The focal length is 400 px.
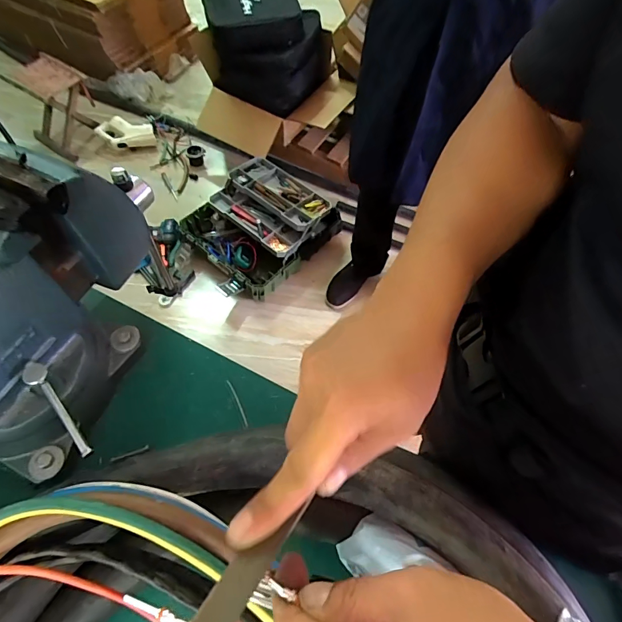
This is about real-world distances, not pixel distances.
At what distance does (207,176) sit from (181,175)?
0.14 meters

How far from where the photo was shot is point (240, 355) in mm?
1355

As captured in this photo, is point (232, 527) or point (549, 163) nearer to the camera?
point (232, 527)

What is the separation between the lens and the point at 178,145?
197.6cm

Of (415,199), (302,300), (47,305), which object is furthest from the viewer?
(302,300)

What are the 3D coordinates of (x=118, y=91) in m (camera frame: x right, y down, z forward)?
(-1.010, -1.147, 2.092)

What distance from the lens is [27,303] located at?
0.33m

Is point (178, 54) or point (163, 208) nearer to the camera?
point (163, 208)

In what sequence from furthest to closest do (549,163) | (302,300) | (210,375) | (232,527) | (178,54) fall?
(178,54) → (302,300) → (210,375) → (549,163) → (232,527)

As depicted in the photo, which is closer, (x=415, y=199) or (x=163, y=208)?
(x=415, y=199)

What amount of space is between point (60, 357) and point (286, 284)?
1.17 metres

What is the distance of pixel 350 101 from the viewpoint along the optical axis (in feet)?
5.66

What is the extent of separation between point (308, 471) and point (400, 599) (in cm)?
6.2

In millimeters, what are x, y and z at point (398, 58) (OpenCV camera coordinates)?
(154, -447, 708)

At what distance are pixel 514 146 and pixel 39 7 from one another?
269.5cm

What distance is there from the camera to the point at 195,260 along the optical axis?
1.53 m

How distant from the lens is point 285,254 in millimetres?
1426

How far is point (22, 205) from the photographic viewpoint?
0.28m

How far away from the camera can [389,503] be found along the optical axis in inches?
12.01

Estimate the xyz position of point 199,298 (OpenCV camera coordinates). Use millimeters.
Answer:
(-412, -45, 1472)

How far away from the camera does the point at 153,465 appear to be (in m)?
0.30

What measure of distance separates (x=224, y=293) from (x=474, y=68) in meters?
1.00

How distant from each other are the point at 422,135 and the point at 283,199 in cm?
83.8
